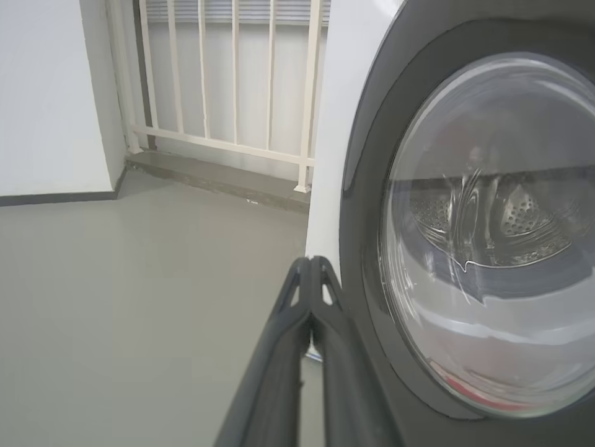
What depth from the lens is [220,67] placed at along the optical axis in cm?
126.6

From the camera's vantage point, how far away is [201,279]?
868 millimetres

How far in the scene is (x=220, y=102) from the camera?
1330mm

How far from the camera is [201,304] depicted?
78.9 cm

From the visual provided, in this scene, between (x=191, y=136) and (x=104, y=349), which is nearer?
(x=104, y=349)

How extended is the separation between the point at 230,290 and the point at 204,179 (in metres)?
0.67

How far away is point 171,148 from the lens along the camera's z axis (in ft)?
5.05

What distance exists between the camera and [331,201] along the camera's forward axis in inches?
19.63

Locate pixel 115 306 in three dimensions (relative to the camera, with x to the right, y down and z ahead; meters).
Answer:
(-0.450, 0.205, 0.747)

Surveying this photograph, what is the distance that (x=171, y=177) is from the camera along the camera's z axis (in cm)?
141.3

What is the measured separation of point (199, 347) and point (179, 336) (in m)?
0.06

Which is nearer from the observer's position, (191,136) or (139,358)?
(139,358)

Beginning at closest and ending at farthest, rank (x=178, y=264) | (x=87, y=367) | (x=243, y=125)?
(x=87, y=367) < (x=178, y=264) < (x=243, y=125)

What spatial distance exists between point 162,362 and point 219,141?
3.302 ft

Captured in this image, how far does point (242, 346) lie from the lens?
27.31 inches

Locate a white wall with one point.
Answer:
(7,93)

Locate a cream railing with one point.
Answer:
(237, 81)

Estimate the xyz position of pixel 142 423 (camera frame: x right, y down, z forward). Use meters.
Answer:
(-0.279, 0.358, 0.524)

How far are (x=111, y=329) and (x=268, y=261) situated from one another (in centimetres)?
46.8
